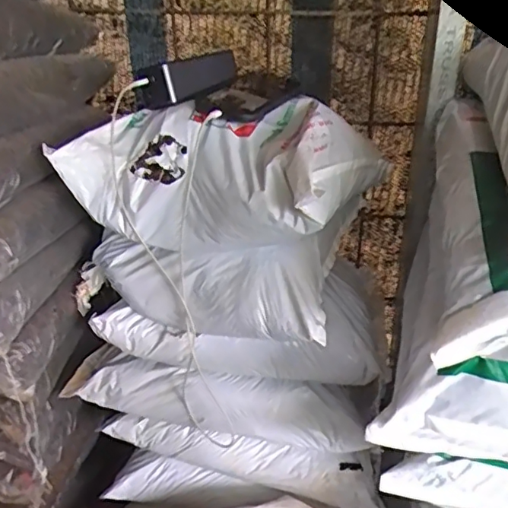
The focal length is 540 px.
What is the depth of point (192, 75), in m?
0.65
